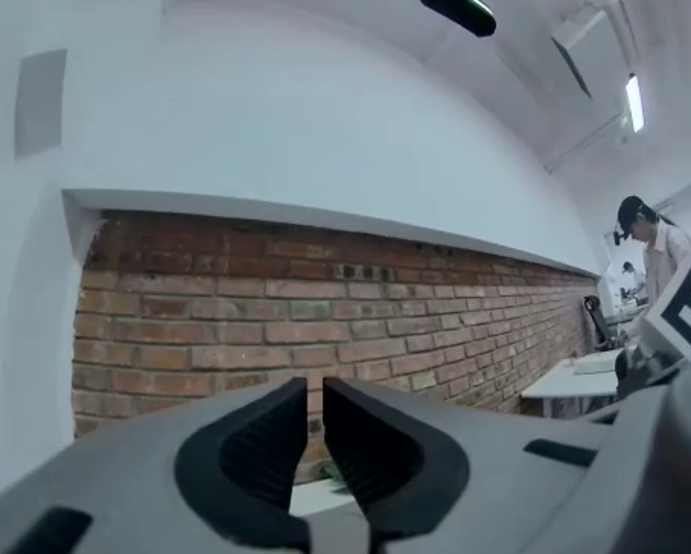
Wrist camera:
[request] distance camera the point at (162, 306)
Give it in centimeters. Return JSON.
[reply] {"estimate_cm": 43.0}
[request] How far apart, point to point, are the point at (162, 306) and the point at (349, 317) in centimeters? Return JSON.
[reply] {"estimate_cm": 48.7}
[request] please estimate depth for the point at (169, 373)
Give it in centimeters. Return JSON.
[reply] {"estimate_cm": 40.0}
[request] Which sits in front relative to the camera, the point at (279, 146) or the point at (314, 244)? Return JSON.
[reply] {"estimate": "point at (279, 146)"}
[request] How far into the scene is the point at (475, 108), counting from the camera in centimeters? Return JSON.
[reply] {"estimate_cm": 148.4}
